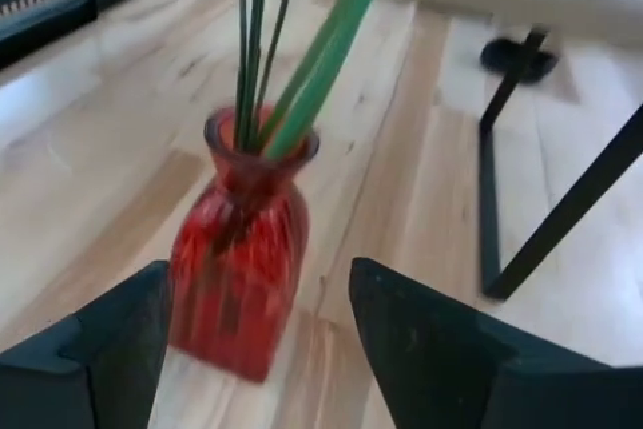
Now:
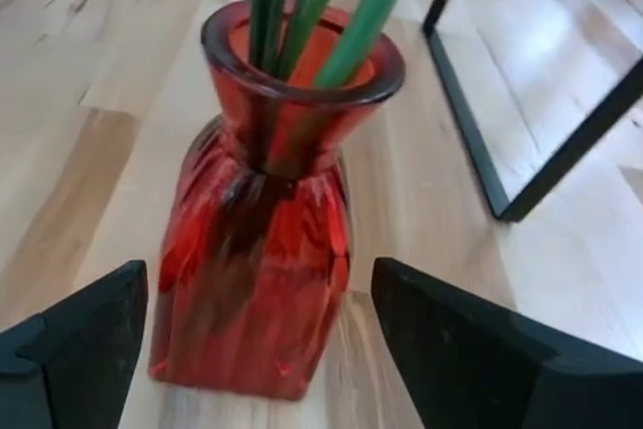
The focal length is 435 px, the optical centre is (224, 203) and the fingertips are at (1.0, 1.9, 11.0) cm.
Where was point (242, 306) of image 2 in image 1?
[220, 297]
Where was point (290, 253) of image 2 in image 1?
[248, 260]
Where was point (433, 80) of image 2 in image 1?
[473, 172]
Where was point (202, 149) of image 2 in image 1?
[207, 185]
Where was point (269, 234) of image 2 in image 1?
[236, 245]
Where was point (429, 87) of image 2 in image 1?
[466, 178]
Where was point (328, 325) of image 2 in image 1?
[282, 323]
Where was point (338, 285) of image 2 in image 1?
[288, 291]
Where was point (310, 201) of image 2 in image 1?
[267, 227]
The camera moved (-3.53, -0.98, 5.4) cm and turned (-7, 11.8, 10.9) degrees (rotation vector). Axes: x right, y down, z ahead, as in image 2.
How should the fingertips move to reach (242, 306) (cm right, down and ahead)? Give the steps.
Same point in image 1: (220, 297)
Lens distortion: small
Corrected for the turn = (220, 297) rotated by (7, -11.8, -10.9) degrees = (143, 252)
Shift in x = 143 − 242 = -99 px
Pixels from centre = 143 − 224 = -81 px
Depth = (focal length × move right − pixels from centre × move ahead) / shift = (435 × (-3.53) − (-81) × 5.4) / (-99) = (-1535.55 − (-437.4)) / (-99) = -1098.15 / (-99) = 11.1 cm
Right of the camera = (x − centre x) × depth / focal length = (242 − 224) × 11.1 / 435 = 0.5 cm
Down from the camera = (y − centre y) × depth / focal length = (306 − 203) × 11.1 / 435 = 2.6 cm
From the fingertips = (right, down, depth) − fingertips = (0.5, 2.6, 11.1) − (1.0, 1.9, 11.0) = (-0.5, 0.7, 0.1) cm
Between the fingers? yes
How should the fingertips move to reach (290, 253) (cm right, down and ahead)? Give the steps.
Same point in image 1: (248, 260)
Lens distortion: small
Corrected for the turn = (248, 260) rotated by (7, -11.8, -10.9) degrees = (164, 210)
Shift in x = 164 − 290 = -126 px
Pixels from centre = 164 − 224 = -60 px
Depth = (focal length × move right − pixels from centre × move ahead) / shift = (435 × (-3.53) − (-60) × 5.4) / (-126) = (-1535.55 − (-324)) / (-126) = -1211.55 / (-126) = 9.6 cm
Right of the camera = (x − centre x) × depth / focal length = (290 − 224) × 9.6 / 435 = 1.5 cm
Down from the camera = (y − centre y) × depth / focal length = (253 − 203) × 9.6 / 435 = 1.1 cm
From the fingertips = (right, down, depth) − fingertips = (1.5, 1.1, 9.6) − (1.0, 1.9, 11.0) = (0.5, -0.8, -1.4) cm
Between the fingers? maybe
